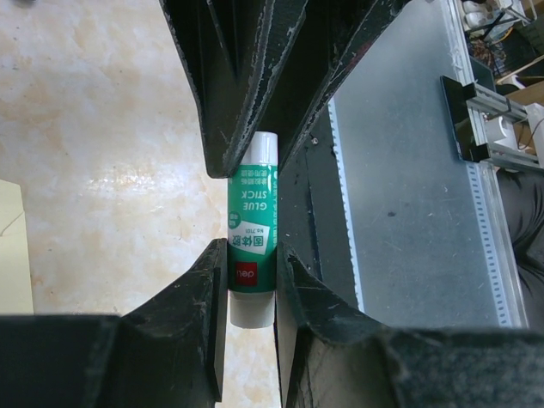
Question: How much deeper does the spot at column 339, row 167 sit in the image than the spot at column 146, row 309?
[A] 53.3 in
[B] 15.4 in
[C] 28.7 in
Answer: [B] 15.4 in

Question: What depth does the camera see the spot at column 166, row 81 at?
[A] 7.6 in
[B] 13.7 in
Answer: [B] 13.7 in

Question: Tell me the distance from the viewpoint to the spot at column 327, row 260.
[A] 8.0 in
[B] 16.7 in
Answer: [B] 16.7 in

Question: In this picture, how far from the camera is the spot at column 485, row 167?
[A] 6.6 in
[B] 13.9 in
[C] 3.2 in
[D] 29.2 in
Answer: [D] 29.2 in

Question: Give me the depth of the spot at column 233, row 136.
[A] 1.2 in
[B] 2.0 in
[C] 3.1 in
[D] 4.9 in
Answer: [D] 4.9 in

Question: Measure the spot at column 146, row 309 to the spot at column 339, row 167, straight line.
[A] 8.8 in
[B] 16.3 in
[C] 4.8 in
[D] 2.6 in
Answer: [B] 16.3 in

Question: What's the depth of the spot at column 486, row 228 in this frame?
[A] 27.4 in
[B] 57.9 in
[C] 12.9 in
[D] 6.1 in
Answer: [A] 27.4 in

